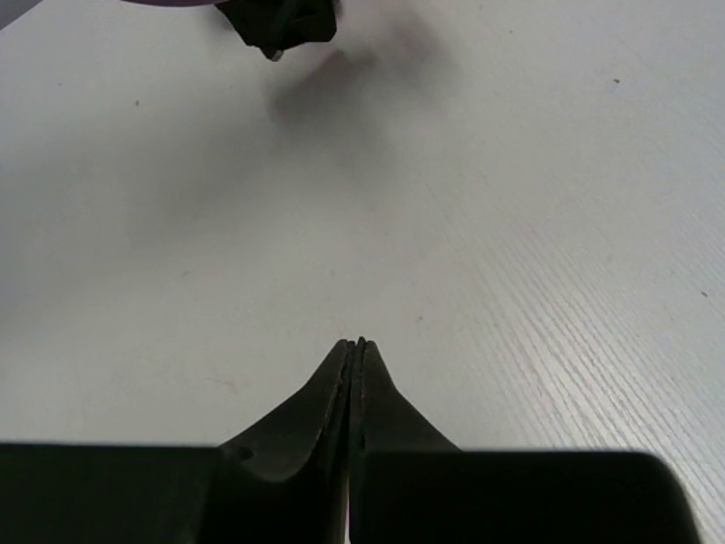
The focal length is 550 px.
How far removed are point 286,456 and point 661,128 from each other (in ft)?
1.12

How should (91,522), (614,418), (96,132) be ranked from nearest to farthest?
(91,522) → (614,418) → (96,132)

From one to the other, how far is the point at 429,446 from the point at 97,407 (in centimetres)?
38.7

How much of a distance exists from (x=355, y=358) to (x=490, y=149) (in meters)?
0.27

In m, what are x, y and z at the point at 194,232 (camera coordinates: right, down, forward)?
(-0.131, -0.031, 0.433)

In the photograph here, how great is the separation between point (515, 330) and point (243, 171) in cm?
24.7

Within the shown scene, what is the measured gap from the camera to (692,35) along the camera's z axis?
34.9 centimetres

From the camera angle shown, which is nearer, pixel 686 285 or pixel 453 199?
pixel 686 285

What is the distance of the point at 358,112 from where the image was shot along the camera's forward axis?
421 mm

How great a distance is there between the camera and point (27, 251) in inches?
19.45

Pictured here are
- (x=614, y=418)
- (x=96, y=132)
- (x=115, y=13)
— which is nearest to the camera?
(x=614, y=418)

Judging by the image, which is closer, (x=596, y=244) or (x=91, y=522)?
(x=91, y=522)

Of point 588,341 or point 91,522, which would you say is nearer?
point 91,522

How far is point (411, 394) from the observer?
0.32 m

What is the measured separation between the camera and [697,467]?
0.848ft

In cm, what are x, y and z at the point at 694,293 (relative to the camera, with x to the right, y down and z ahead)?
(18.0, 1.2, 29.0)

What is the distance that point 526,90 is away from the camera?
0.38 meters

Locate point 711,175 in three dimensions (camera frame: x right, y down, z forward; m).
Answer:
(0.202, -0.056, 0.310)

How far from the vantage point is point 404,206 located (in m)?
0.38

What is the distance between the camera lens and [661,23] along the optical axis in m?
0.36

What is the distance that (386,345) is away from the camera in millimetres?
341

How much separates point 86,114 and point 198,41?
0.13 metres

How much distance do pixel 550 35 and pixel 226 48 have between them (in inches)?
11.14
